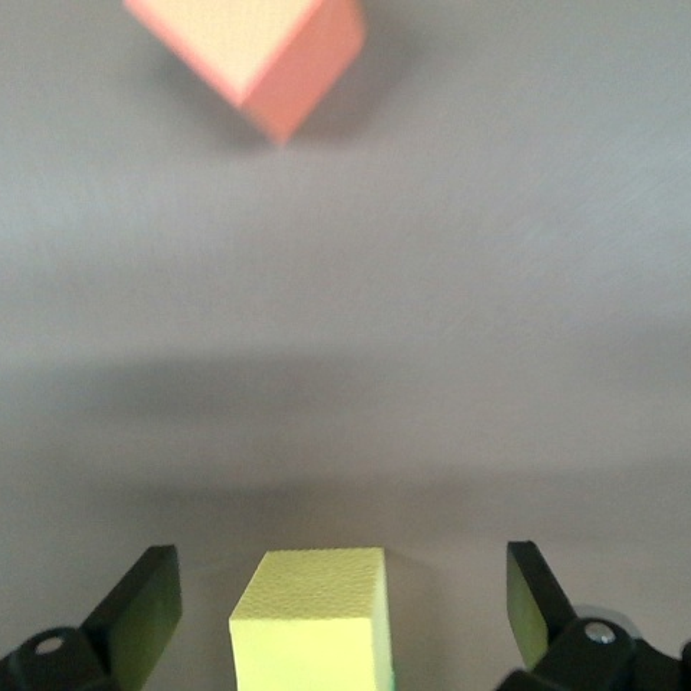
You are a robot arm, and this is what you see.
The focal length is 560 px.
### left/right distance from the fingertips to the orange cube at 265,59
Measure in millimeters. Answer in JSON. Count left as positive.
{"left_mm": 30}

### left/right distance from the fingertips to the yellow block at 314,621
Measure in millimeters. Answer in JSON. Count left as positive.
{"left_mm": 14}

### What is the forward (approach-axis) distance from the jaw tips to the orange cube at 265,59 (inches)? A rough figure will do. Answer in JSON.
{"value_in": 2}

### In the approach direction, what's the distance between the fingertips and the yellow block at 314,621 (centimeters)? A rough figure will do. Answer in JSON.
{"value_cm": 4}

